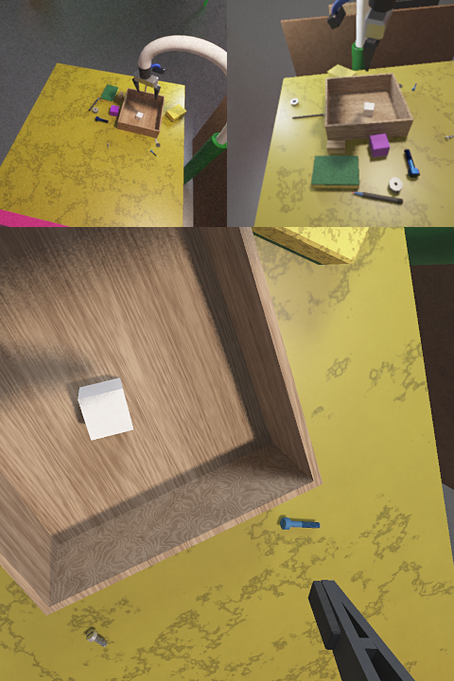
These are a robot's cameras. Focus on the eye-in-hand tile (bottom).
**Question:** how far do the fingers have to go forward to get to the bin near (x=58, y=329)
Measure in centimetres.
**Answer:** Around 18.6 centimetres

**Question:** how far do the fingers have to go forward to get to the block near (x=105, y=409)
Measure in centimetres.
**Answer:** Around 15.8 centimetres

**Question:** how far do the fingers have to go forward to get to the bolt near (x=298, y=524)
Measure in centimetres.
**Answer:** Around 20.0 centimetres

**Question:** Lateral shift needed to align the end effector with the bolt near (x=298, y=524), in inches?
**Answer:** Right 4.7 inches

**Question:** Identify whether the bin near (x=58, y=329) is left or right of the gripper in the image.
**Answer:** Left

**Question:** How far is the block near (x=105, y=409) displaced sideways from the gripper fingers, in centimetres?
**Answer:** Left 4.1 centimetres

